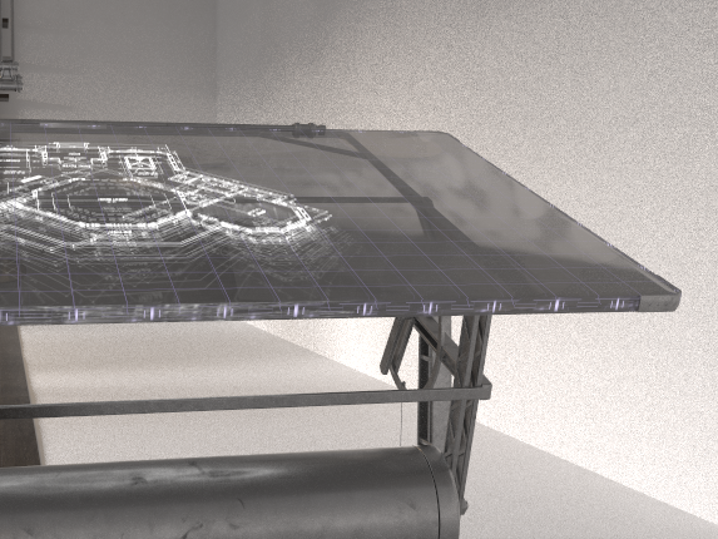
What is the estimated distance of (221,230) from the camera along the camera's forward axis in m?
1.63

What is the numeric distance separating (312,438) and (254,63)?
415cm

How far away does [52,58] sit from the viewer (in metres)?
8.23

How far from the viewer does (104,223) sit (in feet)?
5.26

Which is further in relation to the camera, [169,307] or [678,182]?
[678,182]

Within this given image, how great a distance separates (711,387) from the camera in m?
2.74

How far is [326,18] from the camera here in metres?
5.75

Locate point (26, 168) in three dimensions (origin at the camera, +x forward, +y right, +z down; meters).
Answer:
(1.82, -0.56, -0.17)

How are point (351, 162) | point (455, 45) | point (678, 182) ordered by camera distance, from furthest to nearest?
point (455, 45)
point (678, 182)
point (351, 162)

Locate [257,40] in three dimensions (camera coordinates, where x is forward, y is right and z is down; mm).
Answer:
(7246, -668, -1503)

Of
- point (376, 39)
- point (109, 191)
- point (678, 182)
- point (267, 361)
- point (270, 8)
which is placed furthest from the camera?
point (270, 8)

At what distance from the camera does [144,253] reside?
1504 millimetres

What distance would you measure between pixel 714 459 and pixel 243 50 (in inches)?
218

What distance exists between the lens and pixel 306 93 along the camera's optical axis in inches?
241

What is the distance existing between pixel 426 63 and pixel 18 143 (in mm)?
2696

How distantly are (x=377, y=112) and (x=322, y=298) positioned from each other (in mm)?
3664

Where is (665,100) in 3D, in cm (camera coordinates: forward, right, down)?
(290, 78, -43)

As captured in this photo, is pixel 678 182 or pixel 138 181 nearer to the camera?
pixel 138 181

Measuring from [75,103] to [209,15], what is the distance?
1256 mm

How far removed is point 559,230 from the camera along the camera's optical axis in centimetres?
180

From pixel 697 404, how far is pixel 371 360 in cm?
246

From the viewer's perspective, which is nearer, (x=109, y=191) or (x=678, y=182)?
(x=109, y=191)

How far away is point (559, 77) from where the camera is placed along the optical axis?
11.2ft
